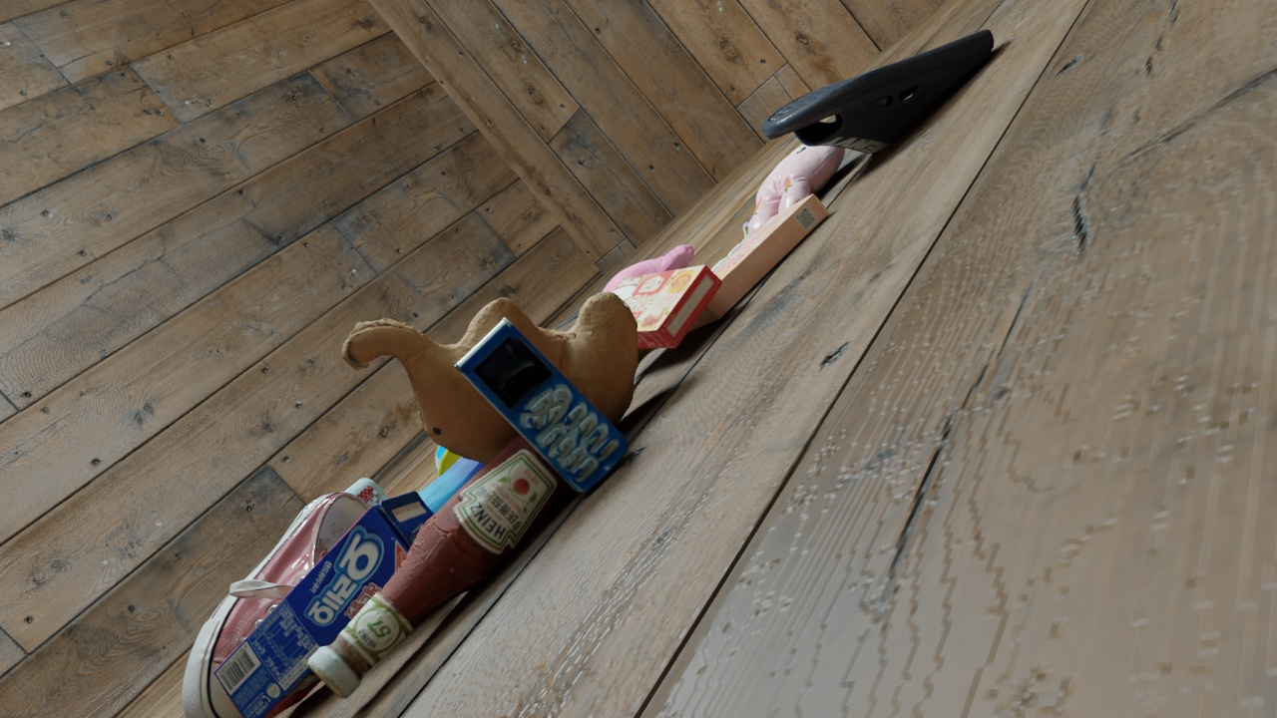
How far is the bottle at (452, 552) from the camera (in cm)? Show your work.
Endpoints: (545, 460), (323, 682)
True size ≈ 20.8 cm
Size in the image = √((545 - 323)² + (682 - 460)²) = 314 px
Focal length ≈ 920 px
Distance = focal length · true size / size in the image = 920 · 20.8 / 314 = 60.9 cm
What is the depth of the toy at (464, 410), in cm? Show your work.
Endpoints: (342, 358), (630, 310)
True size ≈ 21.6 cm
Size in the image = √((630 - 342)² + (358 - 310)²) = 292 px
Distance = focal length · true size / size in the image = 920 · 21.6 / 292 = 68.1 cm
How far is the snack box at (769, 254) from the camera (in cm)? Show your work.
Endpoints: (694, 328), (824, 205)
True size ≈ 16.8 cm
Size in the image = √((824 - 694)² + (328 - 205)²) = 179 px
Distance = focal length · true size / size in the image = 920 · 16.8 / 179 = 86.3 cm
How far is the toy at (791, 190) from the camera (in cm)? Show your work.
Endpoints: (744, 233), (845, 149)
True size ≈ 14.8 cm
Size in the image = √((845 - 744)² + (233 - 149)²) = 131 px
Distance = focal length · true size / size in the image = 920 · 14.8 / 131 = 103.9 cm
